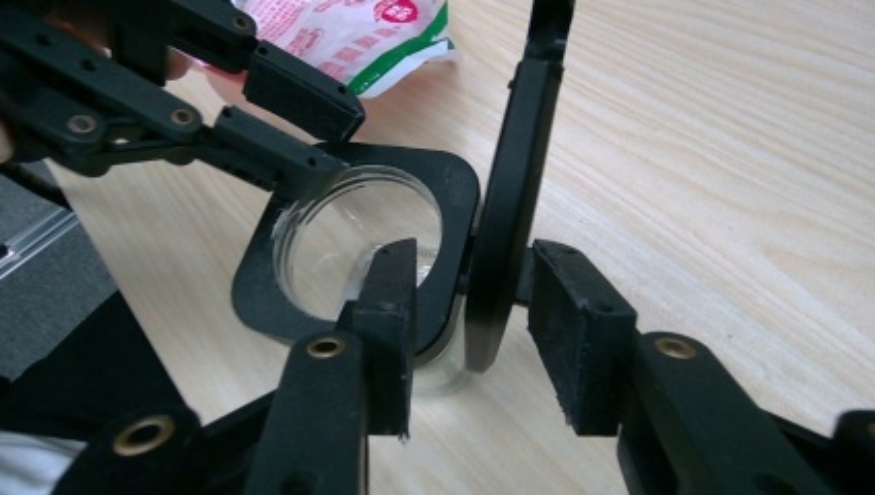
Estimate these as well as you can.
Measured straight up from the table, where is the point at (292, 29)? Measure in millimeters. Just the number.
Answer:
36
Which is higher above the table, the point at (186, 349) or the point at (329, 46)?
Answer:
point at (329, 46)
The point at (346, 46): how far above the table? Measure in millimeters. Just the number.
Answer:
49
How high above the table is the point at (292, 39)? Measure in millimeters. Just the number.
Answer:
36
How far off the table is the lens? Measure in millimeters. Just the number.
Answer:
207
